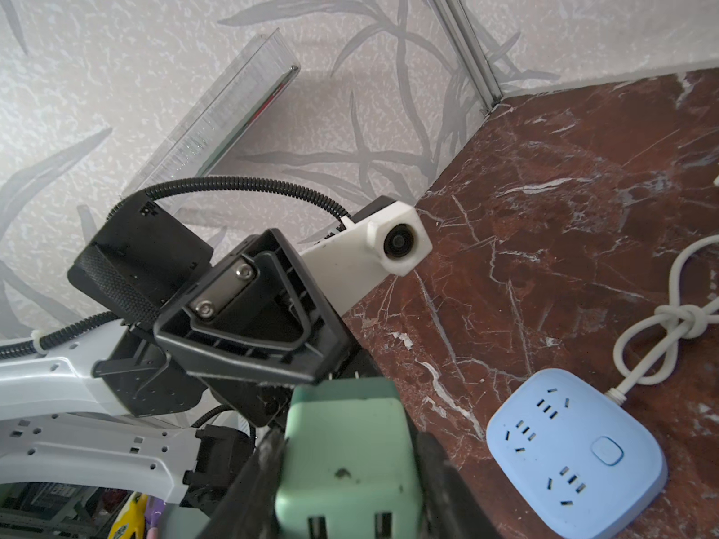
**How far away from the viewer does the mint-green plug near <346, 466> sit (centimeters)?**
Depth: 8.5cm.

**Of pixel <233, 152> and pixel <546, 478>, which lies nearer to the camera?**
Pixel <546, 478> sits closer.

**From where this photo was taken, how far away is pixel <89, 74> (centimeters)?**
I'd estimate 44.6cm.

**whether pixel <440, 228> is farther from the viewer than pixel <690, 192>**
Yes

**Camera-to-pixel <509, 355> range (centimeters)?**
The depth is 34.3cm.

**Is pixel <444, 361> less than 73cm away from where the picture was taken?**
Yes

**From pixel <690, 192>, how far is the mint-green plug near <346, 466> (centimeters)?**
They're about 42.5cm apart.

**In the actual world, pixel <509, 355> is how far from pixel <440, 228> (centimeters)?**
Estimated: 25.7cm.

